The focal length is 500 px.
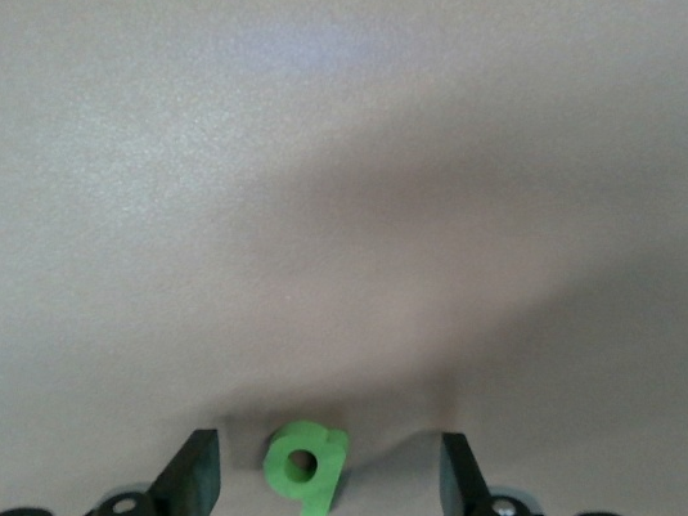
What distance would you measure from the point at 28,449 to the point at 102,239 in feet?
0.258

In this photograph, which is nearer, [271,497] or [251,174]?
[251,174]

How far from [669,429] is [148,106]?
0.614 ft

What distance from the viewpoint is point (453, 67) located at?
136 mm

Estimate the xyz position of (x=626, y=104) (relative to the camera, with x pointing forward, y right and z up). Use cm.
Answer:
(13.4, 7.8, 4.2)

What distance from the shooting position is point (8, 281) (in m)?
0.157

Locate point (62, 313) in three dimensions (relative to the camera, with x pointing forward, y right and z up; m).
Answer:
(0.158, -0.088, -0.017)

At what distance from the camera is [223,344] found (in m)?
0.156

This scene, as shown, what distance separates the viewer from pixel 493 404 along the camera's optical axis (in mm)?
154

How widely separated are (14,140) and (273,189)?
3.00 inches

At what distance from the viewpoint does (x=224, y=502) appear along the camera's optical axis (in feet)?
0.549

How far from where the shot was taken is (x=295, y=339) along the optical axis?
154mm

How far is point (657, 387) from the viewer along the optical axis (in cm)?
15.0

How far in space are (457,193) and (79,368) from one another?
13.0 centimetres

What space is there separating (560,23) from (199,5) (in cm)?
9.7

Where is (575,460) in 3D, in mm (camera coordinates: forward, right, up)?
(156, 75, -66)

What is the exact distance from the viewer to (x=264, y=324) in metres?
0.154

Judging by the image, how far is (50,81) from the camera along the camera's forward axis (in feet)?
0.473

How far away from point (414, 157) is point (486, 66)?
0.031 m
